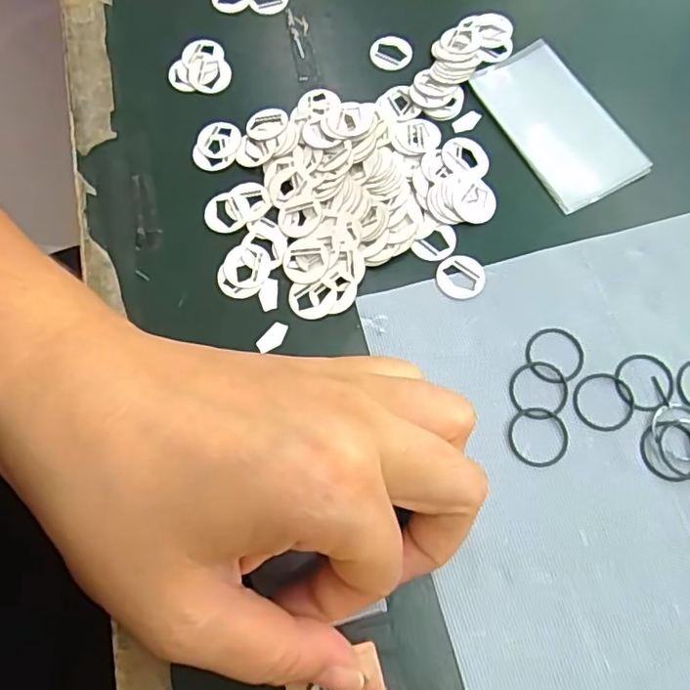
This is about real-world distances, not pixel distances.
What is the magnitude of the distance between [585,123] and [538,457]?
5.66 inches

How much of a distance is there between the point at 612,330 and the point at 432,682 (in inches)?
5.32

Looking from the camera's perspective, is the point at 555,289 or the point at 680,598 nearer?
the point at 680,598

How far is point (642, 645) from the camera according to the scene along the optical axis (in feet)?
0.60

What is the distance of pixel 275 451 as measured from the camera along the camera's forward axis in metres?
0.14

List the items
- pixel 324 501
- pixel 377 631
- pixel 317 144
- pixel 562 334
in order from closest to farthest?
pixel 324 501
pixel 377 631
pixel 562 334
pixel 317 144

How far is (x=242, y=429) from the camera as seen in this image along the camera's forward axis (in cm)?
14.3

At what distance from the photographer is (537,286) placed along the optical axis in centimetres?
22.3

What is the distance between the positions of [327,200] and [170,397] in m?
0.12

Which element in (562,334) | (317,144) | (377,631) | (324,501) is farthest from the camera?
(317,144)

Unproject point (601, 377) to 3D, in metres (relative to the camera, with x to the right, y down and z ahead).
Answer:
(0.092, 0.012, 0.210)

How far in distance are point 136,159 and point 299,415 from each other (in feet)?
0.51

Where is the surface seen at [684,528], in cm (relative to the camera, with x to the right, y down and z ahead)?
(11.2, 6.1, 19.4)

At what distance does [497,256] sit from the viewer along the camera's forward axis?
226 mm

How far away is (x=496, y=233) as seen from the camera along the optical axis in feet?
0.76

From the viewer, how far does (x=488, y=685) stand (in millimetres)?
181

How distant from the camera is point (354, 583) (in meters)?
0.16

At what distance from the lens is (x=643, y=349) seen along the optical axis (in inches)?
8.41

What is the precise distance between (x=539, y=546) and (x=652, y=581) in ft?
0.12

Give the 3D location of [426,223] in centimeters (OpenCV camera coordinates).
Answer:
(3.2, -4.8, 23.2)

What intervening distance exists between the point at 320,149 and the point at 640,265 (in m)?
0.13

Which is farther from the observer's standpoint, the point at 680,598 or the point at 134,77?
the point at 134,77

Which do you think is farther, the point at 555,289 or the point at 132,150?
the point at 132,150
